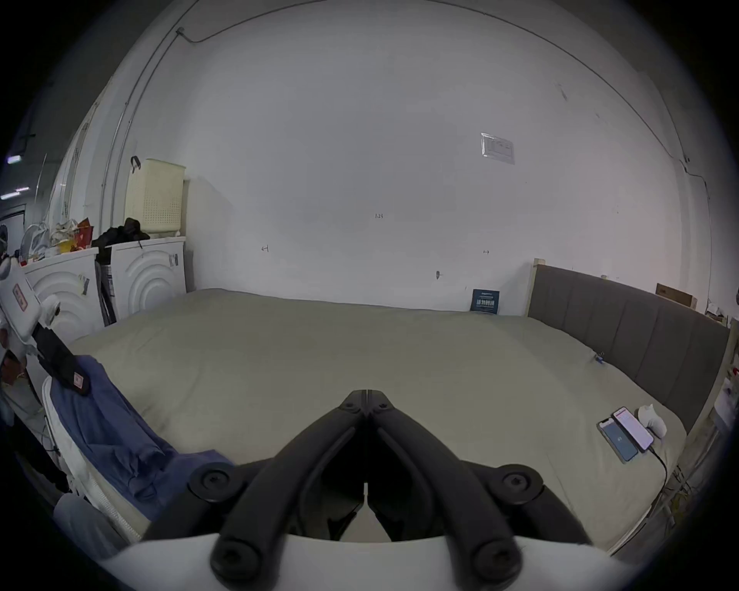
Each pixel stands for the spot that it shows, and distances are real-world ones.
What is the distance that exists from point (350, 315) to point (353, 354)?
33.8 centimetres

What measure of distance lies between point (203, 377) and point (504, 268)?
1.401 meters

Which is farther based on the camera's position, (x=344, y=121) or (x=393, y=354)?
(x=344, y=121)

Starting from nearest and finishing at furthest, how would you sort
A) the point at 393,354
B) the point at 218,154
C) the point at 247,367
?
1. the point at 247,367
2. the point at 393,354
3. the point at 218,154

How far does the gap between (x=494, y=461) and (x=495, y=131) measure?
1497 mm

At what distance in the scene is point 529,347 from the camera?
65.0 cm

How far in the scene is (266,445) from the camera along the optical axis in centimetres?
27.5

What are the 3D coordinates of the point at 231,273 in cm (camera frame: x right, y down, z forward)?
(-85.6, -13.9, 118.3)

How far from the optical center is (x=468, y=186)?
3.296 ft

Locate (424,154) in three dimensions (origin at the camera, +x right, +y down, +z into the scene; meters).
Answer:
(0.288, -0.746, 0.978)

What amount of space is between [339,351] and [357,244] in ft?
2.146

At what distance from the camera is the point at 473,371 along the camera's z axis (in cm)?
52.6

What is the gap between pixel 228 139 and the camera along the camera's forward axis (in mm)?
973

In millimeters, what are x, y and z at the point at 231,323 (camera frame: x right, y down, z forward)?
(-524, 101, 717)

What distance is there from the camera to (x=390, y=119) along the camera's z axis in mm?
932

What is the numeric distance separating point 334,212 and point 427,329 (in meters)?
0.739

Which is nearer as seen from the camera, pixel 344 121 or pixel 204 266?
pixel 344 121

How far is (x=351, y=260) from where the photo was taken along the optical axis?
1.132 meters

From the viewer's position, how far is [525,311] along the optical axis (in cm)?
109.3

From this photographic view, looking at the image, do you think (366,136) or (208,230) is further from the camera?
(208,230)

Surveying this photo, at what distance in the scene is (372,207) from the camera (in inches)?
41.82

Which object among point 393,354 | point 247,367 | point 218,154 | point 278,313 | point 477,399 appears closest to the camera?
point 477,399

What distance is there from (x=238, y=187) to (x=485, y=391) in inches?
59.35
